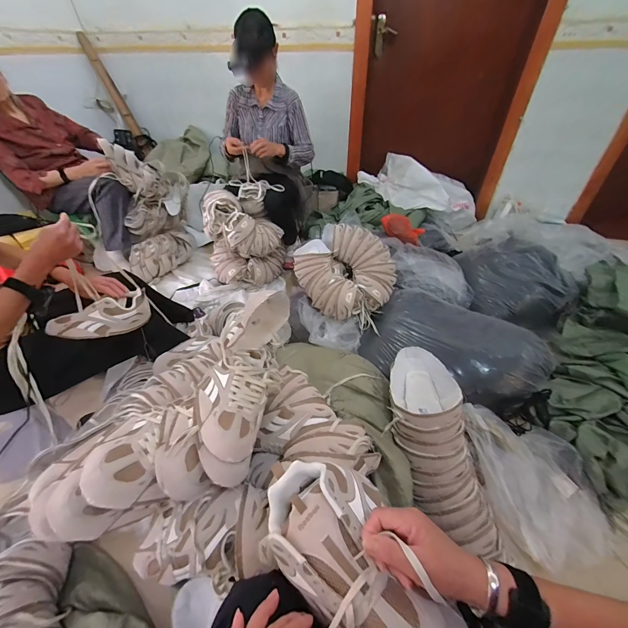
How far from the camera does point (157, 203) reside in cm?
150.8

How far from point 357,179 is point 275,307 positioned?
1430mm

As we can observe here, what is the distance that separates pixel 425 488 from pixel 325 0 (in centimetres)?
203.3

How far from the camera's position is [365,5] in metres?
1.369

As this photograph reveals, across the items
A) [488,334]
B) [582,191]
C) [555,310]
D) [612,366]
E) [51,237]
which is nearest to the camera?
[51,237]

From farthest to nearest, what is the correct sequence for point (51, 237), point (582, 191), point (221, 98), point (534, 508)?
1. point (221, 98)
2. point (582, 191)
3. point (534, 508)
4. point (51, 237)

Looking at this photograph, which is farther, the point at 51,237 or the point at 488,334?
the point at 488,334

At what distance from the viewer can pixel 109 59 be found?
1.738 m

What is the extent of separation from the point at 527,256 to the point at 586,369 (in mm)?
481

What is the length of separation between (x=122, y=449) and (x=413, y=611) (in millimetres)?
455

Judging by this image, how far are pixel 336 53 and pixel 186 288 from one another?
4.547 feet

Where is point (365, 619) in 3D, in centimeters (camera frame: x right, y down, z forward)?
(5.3, 31.7, 31.4)

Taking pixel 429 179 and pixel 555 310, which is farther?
pixel 429 179

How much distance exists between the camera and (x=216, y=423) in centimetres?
52.2

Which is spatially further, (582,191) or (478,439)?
(582,191)

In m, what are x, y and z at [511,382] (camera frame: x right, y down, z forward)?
(0.596, 0.209, 0.916)

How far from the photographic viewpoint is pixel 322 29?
4.754 feet

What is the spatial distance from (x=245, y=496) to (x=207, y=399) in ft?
0.620

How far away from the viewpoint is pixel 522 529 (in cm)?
70.5

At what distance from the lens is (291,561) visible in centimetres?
35.2

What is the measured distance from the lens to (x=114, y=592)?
0.638m

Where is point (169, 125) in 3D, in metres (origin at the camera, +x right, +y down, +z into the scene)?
(-0.977, -1.274, 2.032)

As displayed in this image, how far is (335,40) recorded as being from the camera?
146.6cm
